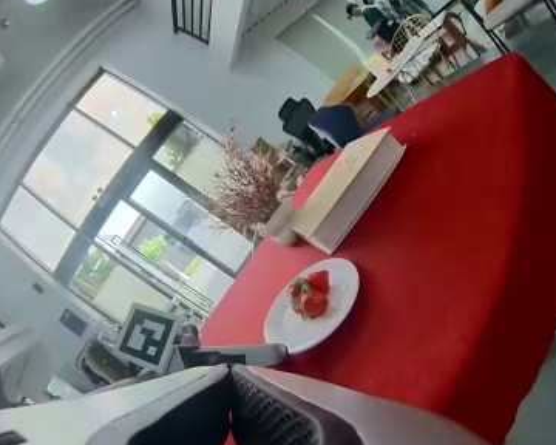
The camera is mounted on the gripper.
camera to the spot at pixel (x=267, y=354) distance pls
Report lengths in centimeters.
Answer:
23.7
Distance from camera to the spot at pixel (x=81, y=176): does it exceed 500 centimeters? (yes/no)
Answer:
no
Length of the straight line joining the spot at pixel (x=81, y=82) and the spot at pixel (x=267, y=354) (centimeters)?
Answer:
514.3
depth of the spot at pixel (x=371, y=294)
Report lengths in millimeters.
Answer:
238
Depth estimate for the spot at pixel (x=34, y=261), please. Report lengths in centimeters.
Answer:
253.8
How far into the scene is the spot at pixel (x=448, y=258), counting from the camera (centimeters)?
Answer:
18.7
